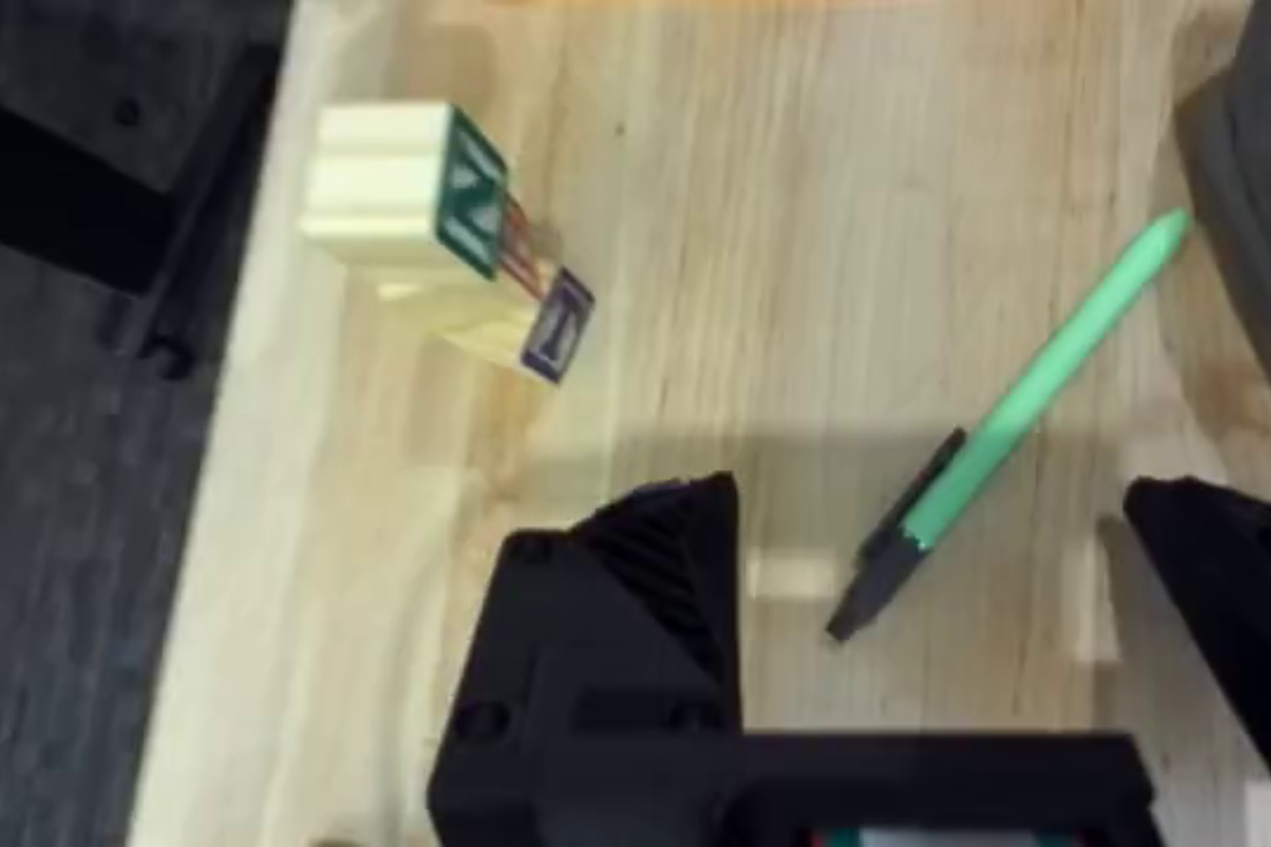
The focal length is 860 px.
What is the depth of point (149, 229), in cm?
117.5
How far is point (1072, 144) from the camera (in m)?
0.244
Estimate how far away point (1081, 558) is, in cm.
22.2
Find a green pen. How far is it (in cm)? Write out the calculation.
Location: (942, 492)
Edge pixels: (829, 629), (1171, 213)
Apparent size = √((1171 − 829)² + (629 − 213)²) = 539 px
Real size ≈ 14.3 cm
Distance = focal length × real size ÷ apparent size = 860 × 14.3 ÷ 539 = 22.8 cm
